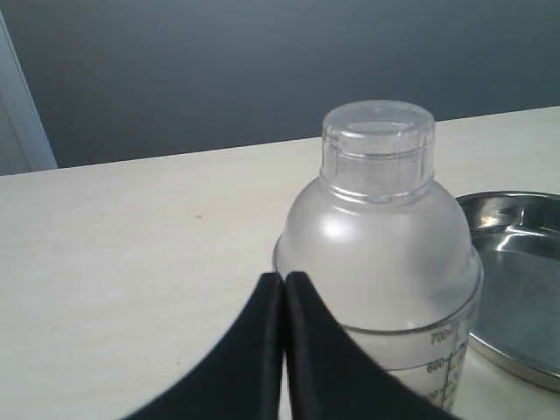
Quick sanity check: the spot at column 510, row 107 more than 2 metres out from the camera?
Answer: No.
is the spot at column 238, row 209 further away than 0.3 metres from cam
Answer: Yes.
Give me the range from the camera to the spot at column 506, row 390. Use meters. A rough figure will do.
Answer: 0.30
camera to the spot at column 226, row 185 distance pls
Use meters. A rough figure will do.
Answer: 0.58
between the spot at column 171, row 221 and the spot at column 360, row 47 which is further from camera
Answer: spot at column 360, row 47
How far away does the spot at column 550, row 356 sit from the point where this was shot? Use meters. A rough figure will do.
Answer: 0.32
